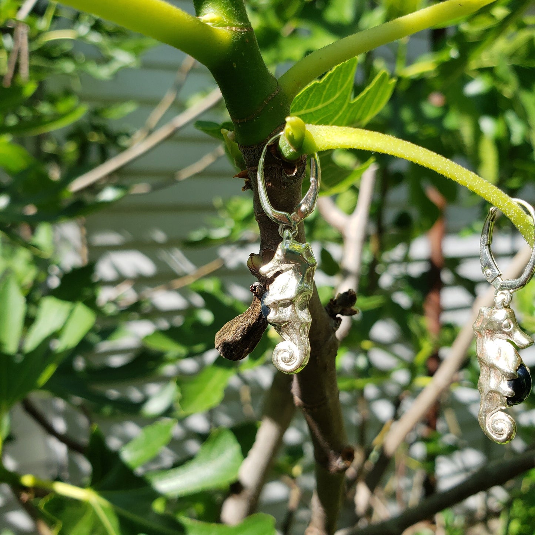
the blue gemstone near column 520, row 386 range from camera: 13.2cm
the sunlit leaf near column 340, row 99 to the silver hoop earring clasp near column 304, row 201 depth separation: 3.2cm
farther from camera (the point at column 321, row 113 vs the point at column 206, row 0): the point at column 321, row 113
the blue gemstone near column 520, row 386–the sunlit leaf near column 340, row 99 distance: 7.4cm
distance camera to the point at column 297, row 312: 13.0cm
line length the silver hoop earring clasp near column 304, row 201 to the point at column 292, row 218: 0.5cm
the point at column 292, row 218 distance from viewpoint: 13.7cm
